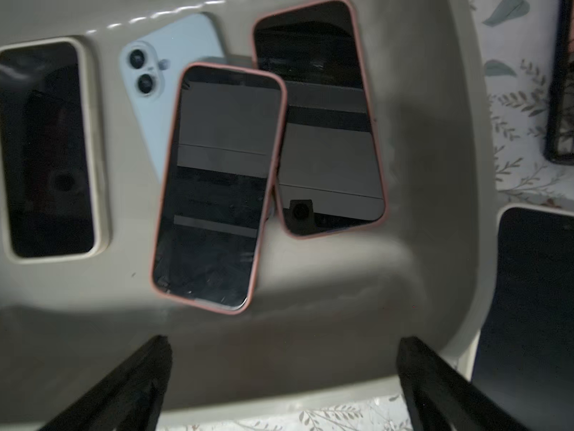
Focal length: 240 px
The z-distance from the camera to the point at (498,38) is 172 millimeters.
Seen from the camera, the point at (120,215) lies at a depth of 179 millimeters.
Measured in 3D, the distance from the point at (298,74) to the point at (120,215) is 160 millimeters.
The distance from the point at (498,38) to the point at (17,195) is 365 millimeters.
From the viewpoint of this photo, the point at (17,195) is 175 millimeters away.
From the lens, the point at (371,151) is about 162 millimeters away.
